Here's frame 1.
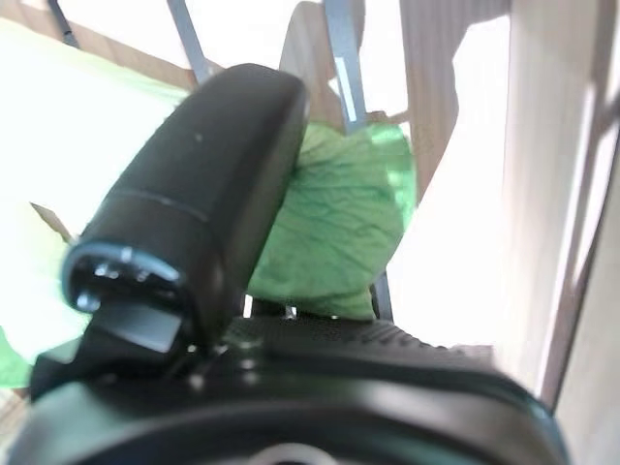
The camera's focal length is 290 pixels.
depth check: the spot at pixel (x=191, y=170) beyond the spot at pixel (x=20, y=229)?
no
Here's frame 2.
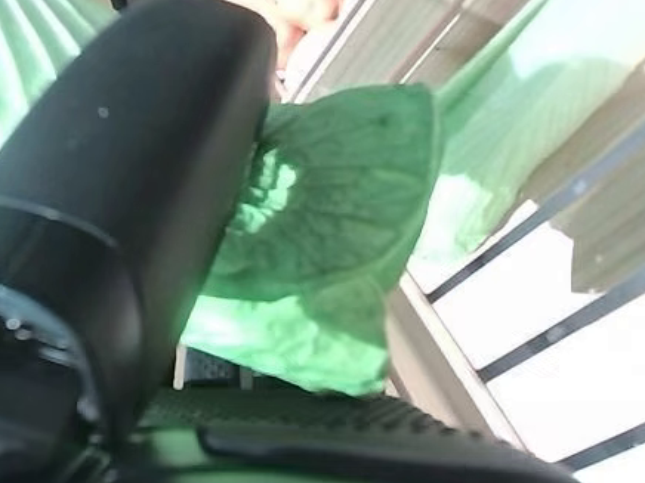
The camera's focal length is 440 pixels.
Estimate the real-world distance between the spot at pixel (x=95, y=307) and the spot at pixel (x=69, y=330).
0.4 centimetres
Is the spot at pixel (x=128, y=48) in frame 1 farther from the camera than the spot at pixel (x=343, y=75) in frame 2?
no
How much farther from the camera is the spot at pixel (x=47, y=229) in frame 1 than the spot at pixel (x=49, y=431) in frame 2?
17.3 centimetres
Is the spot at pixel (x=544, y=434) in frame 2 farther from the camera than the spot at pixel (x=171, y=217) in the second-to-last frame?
yes
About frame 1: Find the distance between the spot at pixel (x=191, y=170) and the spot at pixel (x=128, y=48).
15.7 centimetres
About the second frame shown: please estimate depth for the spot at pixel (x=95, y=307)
4.9 centimetres
